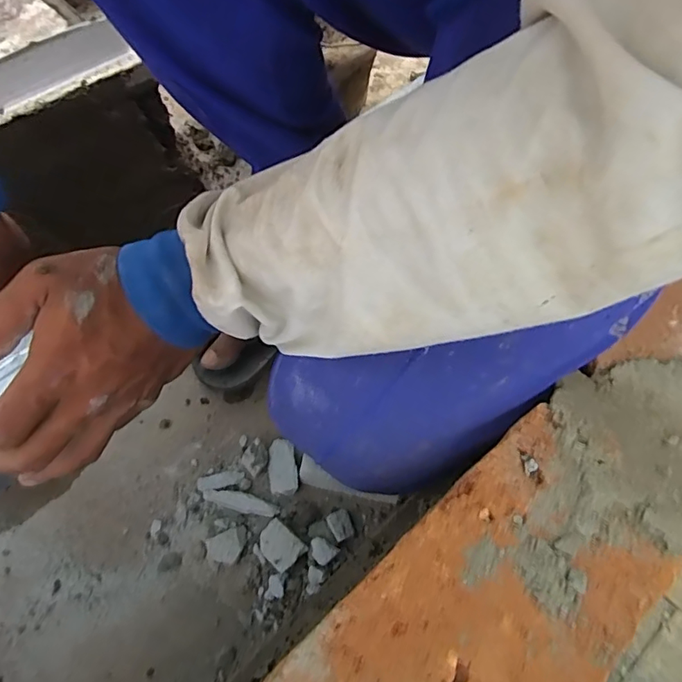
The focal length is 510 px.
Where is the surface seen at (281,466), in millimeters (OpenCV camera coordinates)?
(-57, 121, 493)

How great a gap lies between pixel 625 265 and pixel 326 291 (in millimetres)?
132

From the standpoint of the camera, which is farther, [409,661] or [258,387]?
[258,387]

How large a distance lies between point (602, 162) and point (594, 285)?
4.0 centimetres

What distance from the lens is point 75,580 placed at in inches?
18.27

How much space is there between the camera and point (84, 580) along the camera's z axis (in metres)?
0.464

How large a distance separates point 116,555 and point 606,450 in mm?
434

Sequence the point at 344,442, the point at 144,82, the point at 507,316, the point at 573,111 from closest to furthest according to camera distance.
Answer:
the point at 573,111
the point at 507,316
the point at 344,442
the point at 144,82

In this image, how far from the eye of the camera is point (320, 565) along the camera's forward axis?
0.450m

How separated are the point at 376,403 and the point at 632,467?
0.403 feet

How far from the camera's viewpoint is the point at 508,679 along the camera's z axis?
20.5 cm

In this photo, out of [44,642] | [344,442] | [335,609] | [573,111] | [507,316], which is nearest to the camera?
[573,111]

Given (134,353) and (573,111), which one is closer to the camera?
(573,111)

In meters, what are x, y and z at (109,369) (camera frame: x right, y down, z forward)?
(-0.130, 0.016, 0.287)

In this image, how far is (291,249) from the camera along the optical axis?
0.236 metres

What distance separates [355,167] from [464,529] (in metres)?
0.165

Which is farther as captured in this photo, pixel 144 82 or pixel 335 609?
pixel 144 82

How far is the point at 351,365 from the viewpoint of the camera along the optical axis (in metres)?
0.267

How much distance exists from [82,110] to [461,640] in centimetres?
52.5

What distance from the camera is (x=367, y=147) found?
8.38 inches

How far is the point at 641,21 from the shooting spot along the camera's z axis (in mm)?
140

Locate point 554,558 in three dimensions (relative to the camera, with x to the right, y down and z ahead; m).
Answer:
(0.092, 0.094, 0.221)

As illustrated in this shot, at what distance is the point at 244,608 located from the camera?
1.470ft
